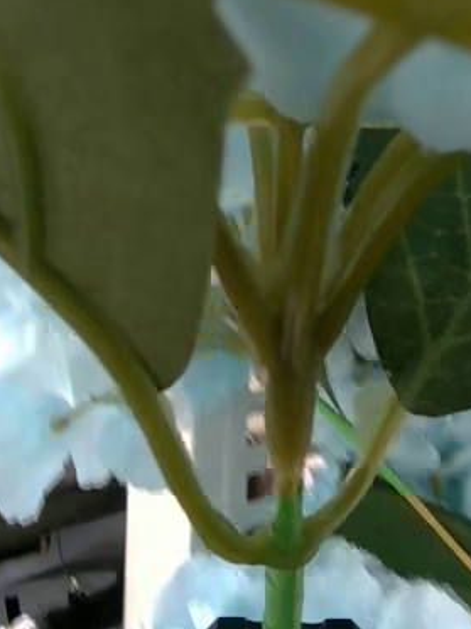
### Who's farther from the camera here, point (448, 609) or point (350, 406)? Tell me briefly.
Measured from the camera, the farther of point (448, 609) and point (350, 406) is point (350, 406).

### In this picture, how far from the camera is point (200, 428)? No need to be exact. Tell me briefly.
From where the picture was taken, point (200, 428) is about 271 millimeters away.

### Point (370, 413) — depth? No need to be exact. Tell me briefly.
Relative to the camera, point (370, 413) sits at a depth of 242 millimeters.

